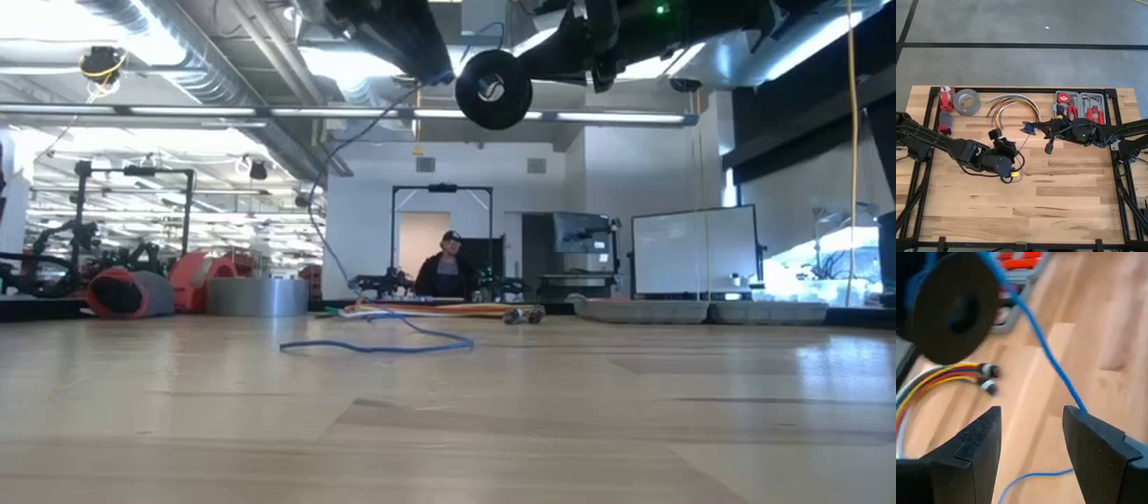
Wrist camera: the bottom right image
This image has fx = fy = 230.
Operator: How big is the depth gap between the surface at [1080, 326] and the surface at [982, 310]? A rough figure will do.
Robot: 24 centimetres
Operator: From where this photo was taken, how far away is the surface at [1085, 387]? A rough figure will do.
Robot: 32 centimetres
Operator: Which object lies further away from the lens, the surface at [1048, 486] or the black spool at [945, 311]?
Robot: the surface at [1048, 486]
